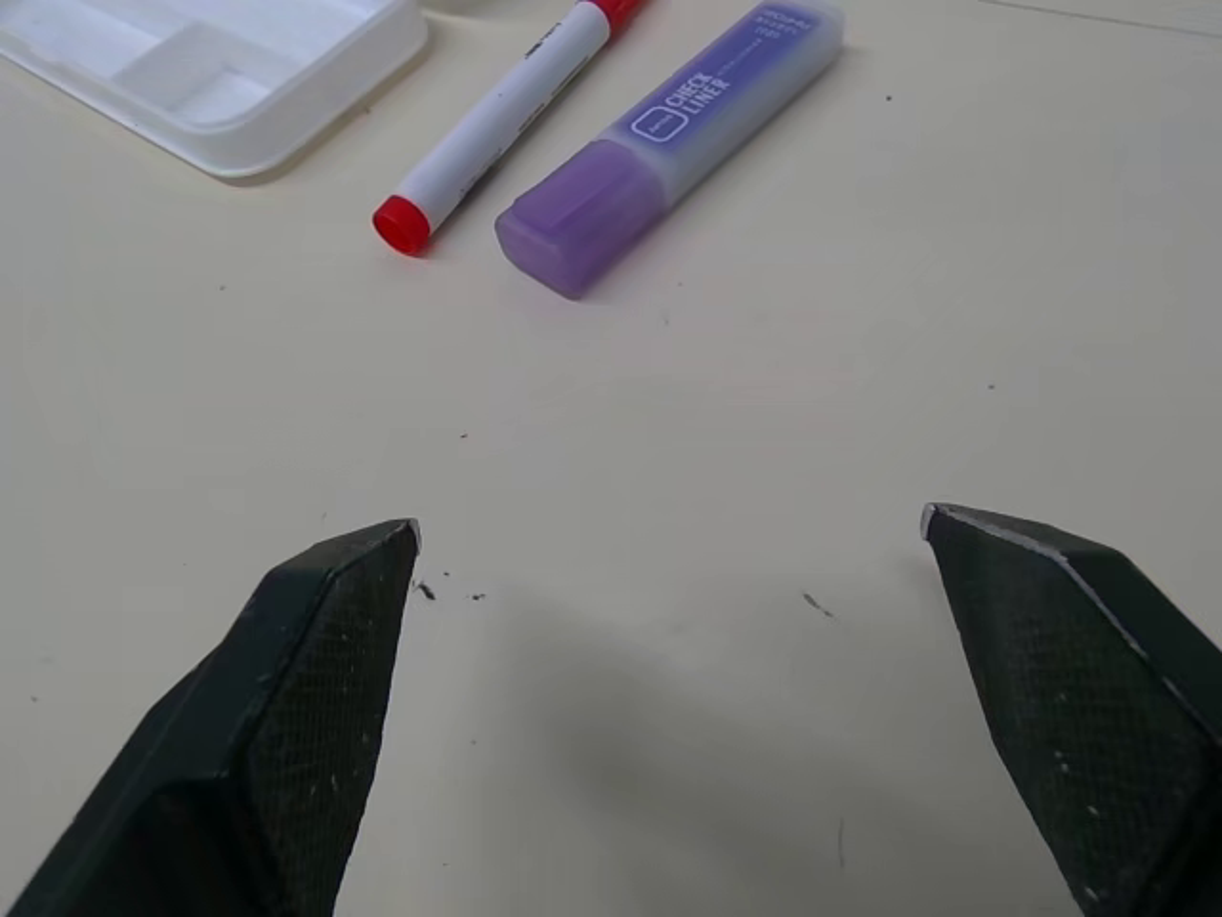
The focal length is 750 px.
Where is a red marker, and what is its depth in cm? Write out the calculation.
Position in the image: (493, 140)
Edge pixels: (488, 95), (524, 129)
Span in the image = √((524 - 488)² + (129 - 95)²) = 50 px
True span ≈ 1.3 cm
Depth = focal length × true span / span in the image = 750 × 1.3 / 50 = 19.5 cm
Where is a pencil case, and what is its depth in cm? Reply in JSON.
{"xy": [209, 67], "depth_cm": 23.6}
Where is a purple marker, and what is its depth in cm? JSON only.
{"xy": [667, 140], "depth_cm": 18.2}
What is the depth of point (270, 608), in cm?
7.0
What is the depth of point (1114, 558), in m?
0.073
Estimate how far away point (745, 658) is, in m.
0.120
